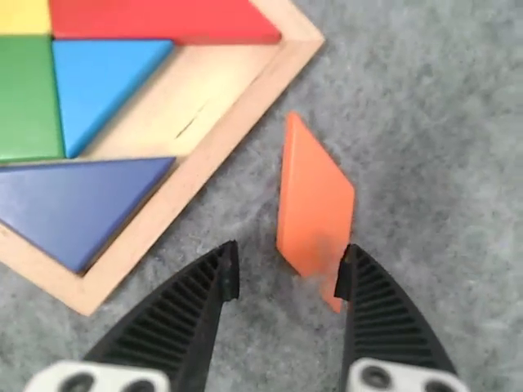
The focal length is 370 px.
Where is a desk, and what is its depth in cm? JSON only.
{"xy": [441, 122], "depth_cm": 14.7}
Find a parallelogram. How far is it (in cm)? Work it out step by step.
Location: (315, 197)
Edges: (278, 209), (353, 215)
Size in the image = sqrt((353 - 278)^2 + (215 - 209)^2) = 75 px
Actual size ≈ 2.9 cm
Distance from the camera = focal length * actual size / size in the image = 370 * 2.9 / 75 = 14.3 cm
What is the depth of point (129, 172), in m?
0.119
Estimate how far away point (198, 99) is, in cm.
12.7
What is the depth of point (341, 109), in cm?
13.9
